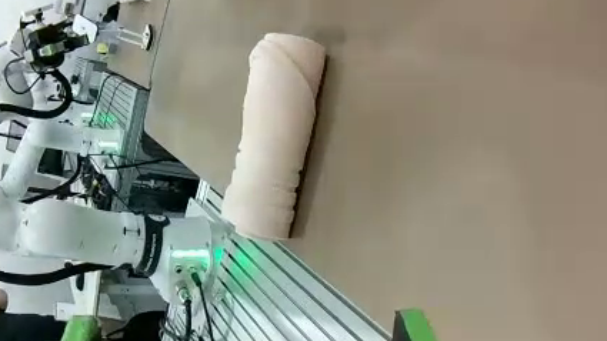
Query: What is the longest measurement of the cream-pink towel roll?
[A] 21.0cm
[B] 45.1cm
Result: A
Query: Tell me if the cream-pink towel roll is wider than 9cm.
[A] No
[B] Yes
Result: A
